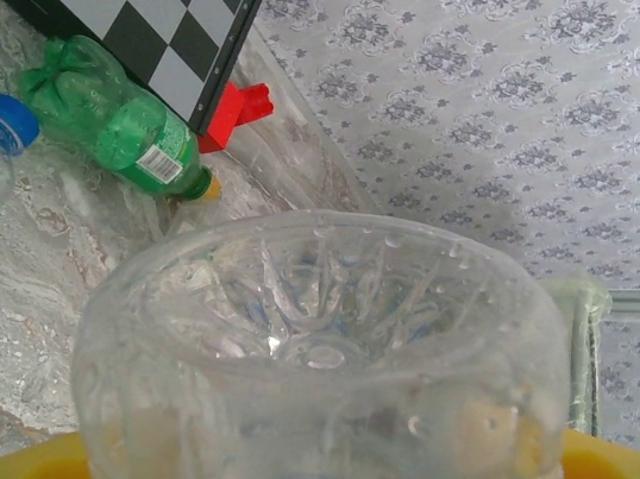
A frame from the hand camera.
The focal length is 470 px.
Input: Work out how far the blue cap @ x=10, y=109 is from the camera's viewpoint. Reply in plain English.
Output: In camera coordinates, the blue cap @ x=10, y=109 has a depth of 26 cm.
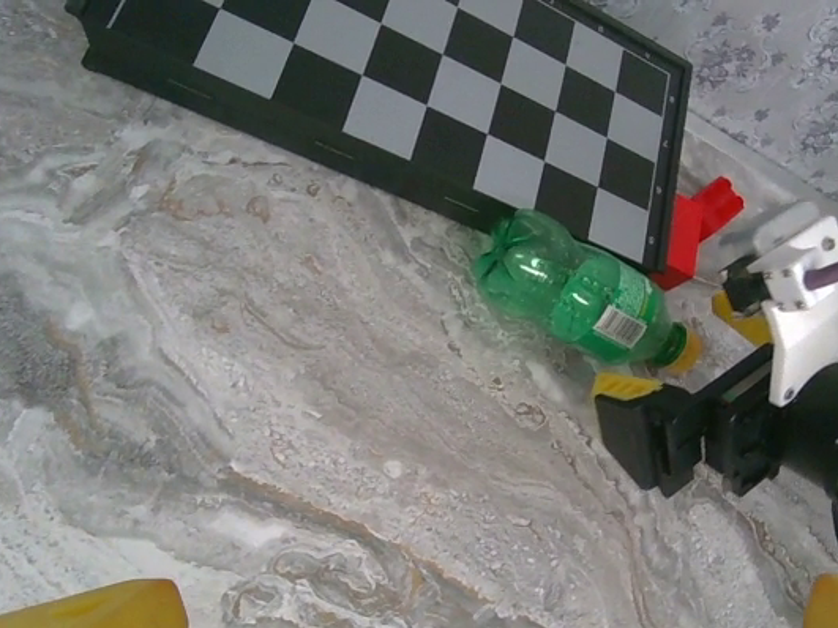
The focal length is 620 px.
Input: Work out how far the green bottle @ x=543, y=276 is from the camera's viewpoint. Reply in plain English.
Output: In camera coordinates, the green bottle @ x=543, y=276 has a depth of 35 cm.
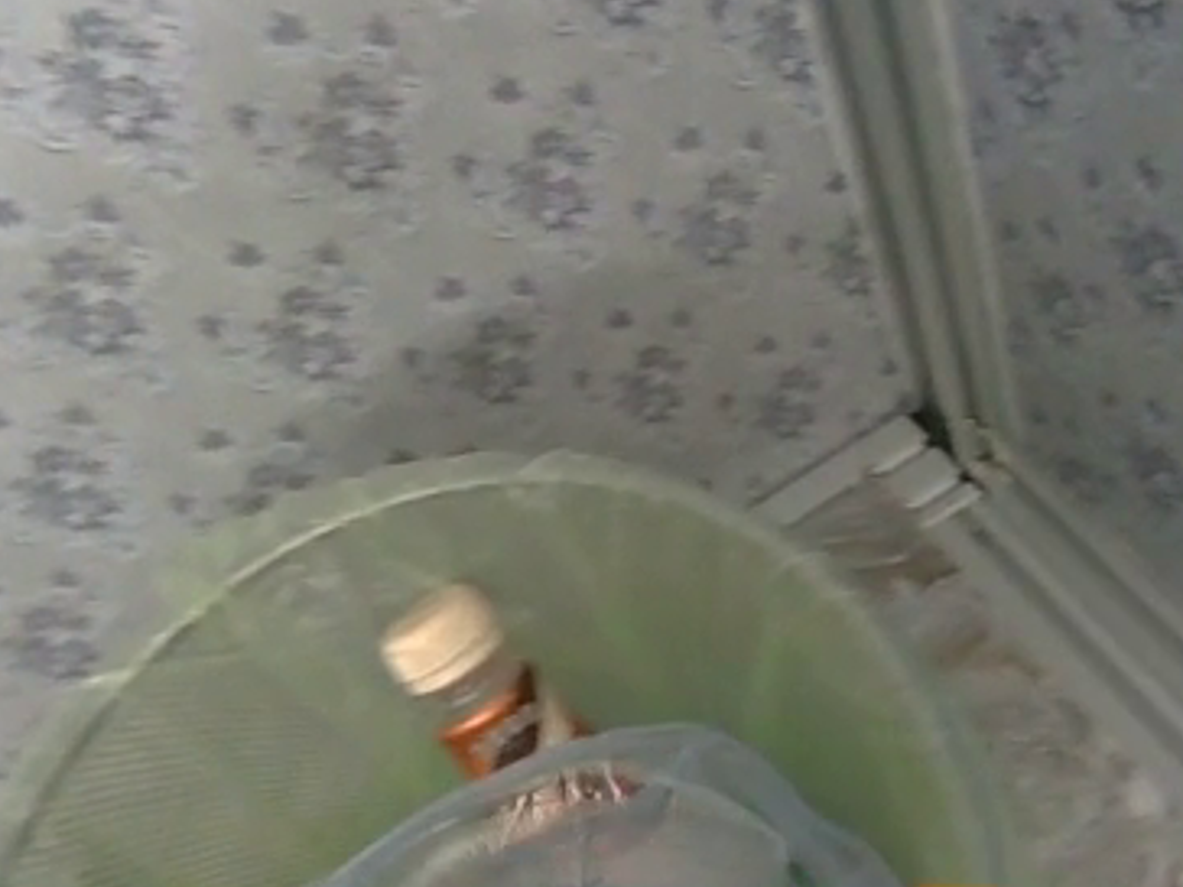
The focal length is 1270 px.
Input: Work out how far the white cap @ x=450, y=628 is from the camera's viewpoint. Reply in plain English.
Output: In camera coordinates, the white cap @ x=450, y=628 has a depth of 36 cm.
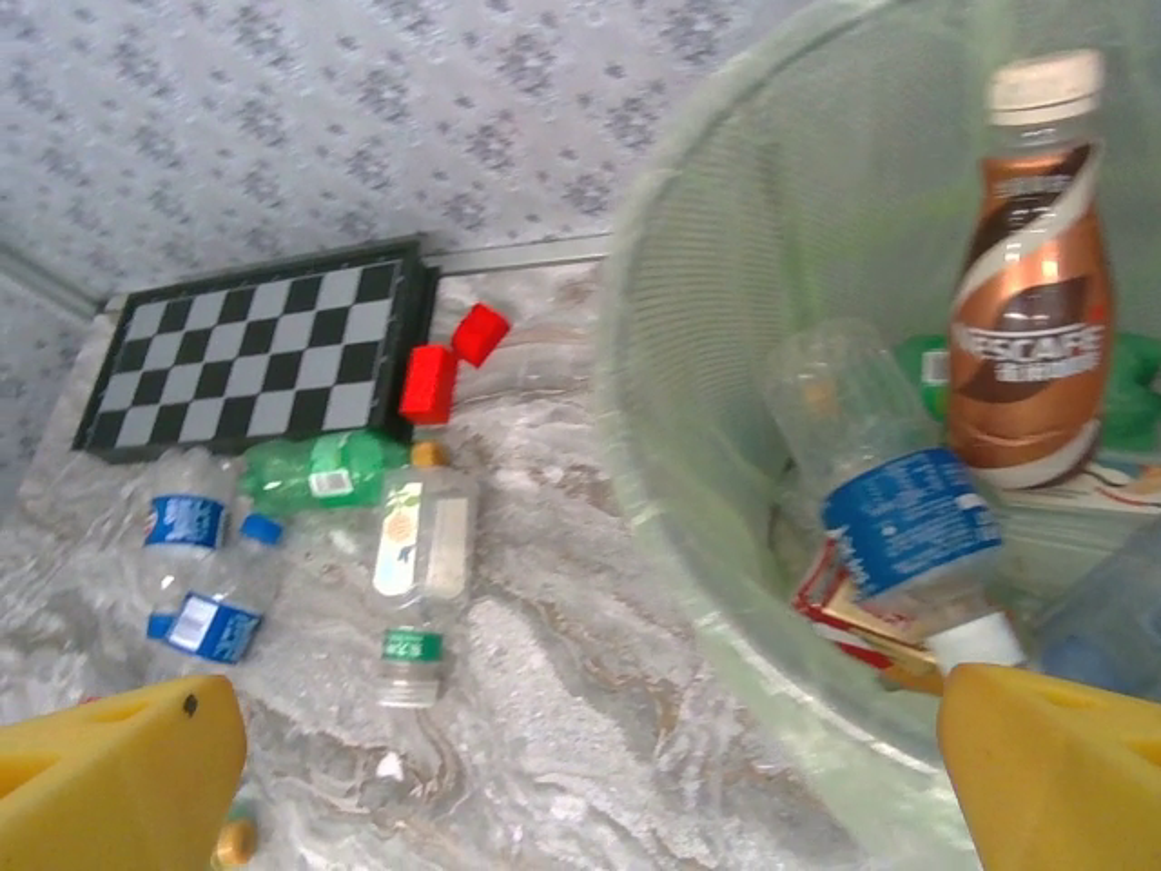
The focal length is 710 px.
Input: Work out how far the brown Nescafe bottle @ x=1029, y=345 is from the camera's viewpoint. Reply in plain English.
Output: In camera coordinates, the brown Nescafe bottle @ x=1029, y=345 has a depth of 27 cm.
